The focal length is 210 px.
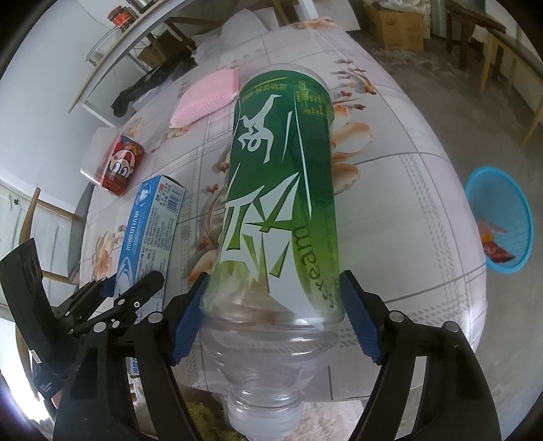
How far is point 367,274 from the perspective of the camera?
0.117 metres

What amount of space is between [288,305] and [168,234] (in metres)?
0.140

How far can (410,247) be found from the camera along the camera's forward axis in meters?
0.110

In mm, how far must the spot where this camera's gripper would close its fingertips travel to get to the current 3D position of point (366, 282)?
56

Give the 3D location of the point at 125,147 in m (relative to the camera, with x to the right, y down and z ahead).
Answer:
(-0.220, -0.108, 0.230)

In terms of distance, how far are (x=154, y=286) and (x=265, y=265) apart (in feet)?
0.379

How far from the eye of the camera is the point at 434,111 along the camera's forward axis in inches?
23.20

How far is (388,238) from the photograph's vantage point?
0.118 m

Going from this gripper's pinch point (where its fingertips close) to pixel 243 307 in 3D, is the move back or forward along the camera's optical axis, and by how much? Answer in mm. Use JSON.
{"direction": "back", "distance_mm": 54}

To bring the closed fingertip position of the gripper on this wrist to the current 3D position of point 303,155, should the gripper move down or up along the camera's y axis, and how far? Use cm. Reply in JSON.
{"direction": "up", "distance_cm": 6.6}

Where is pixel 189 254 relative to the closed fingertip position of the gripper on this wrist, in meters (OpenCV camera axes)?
(-0.075, -0.009, 0.035)

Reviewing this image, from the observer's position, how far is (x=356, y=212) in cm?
13.2

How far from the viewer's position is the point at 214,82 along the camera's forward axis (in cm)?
21.9

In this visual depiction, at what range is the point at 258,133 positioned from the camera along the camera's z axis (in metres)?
0.094

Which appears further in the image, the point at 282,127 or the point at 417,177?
the point at 417,177

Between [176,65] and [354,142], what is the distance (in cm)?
110.2

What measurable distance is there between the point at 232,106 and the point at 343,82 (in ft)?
0.430

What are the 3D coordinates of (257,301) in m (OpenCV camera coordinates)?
(-0.007, 0.030, 0.075)

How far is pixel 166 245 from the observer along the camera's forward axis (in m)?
0.166

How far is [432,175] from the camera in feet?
0.381

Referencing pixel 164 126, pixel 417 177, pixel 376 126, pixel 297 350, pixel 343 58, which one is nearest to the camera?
pixel 297 350

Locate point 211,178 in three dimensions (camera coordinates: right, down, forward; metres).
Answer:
(-0.061, -0.041, 0.187)

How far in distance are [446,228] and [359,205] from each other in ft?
0.214

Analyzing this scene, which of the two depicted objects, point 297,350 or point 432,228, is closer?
point 297,350

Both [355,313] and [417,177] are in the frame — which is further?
[417,177]

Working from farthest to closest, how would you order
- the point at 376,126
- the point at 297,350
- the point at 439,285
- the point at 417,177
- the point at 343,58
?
the point at 343,58, the point at 376,126, the point at 417,177, the point at 439,285, the point at 297,350

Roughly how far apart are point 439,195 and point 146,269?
23.0 centimetres
